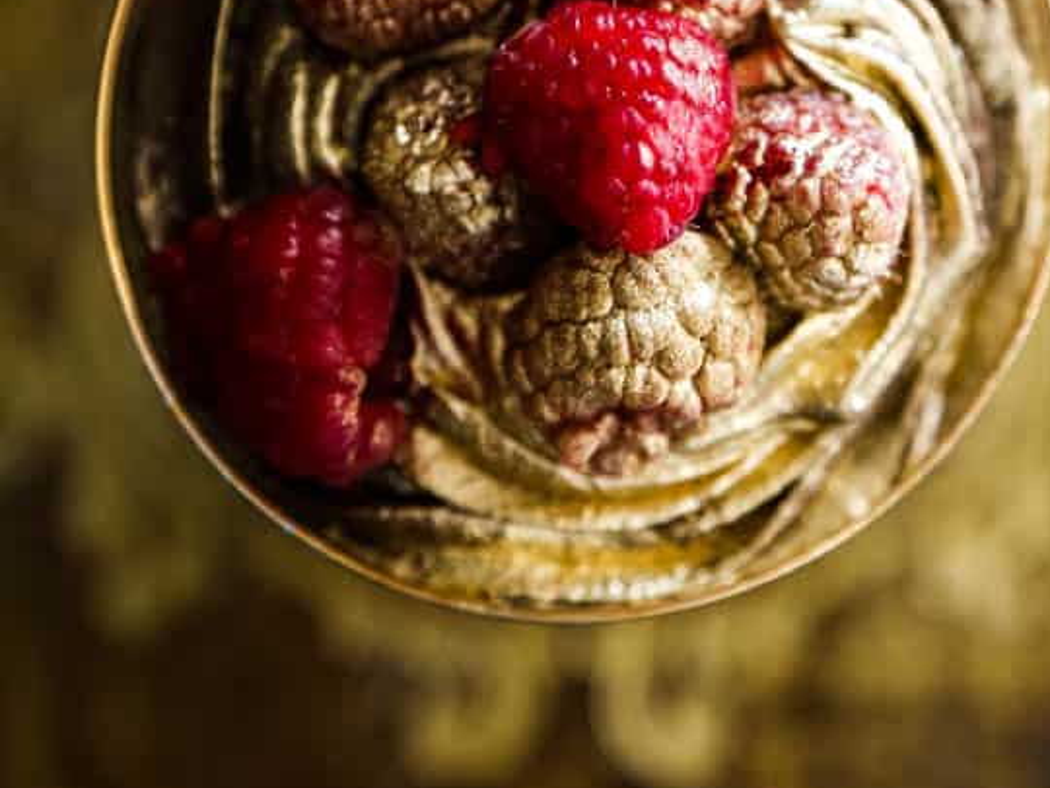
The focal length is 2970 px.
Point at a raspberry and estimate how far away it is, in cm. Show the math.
Position in the image: (290, 327)
Edge pixels: (251, 207), (337, 483)
Span in pixels = √((337 − 251)² + (483 − 207)²) = 289 px
Physical span ≈ 2.3 cm
Distance = focal length × physical span / span in pixels = 2970 × 2.3 / 289 = 23.6 cm
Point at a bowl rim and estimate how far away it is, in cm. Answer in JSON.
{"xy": [1029, 288], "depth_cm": 24.5}
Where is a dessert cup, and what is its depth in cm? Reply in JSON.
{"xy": [844, 22], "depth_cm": 24.0}
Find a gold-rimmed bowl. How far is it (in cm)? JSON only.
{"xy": [199, 14], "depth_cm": 24.8}
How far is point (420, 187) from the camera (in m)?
0.233
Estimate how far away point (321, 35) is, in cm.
24.0
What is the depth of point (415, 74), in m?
0.240
